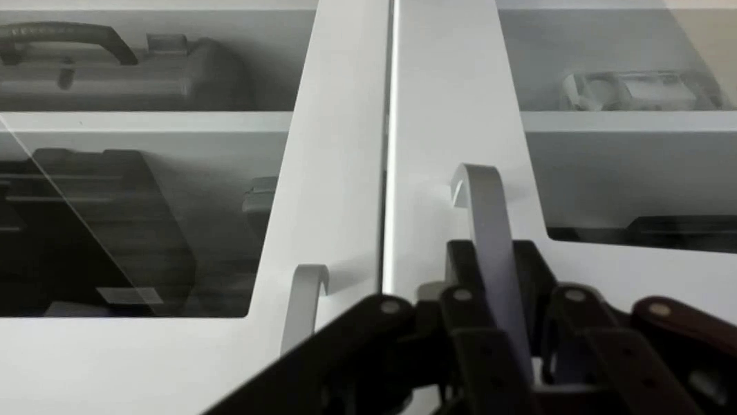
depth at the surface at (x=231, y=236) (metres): 0.53
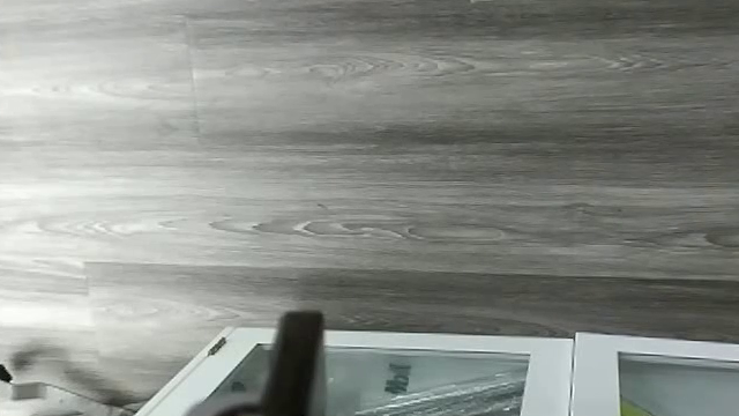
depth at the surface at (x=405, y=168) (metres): 1.50
